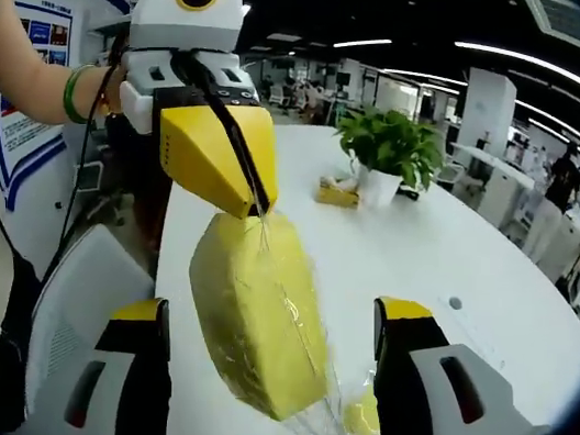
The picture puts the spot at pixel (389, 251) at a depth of 1.8 feet.
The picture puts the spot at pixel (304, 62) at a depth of 17.1 feet.
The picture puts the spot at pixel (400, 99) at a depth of 16.1 feet.
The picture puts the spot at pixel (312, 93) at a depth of 18.2 feet.
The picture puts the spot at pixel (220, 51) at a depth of 0.4 feet.
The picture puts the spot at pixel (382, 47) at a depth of 14.0 feet.
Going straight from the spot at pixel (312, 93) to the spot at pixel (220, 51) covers 20.7 feet.
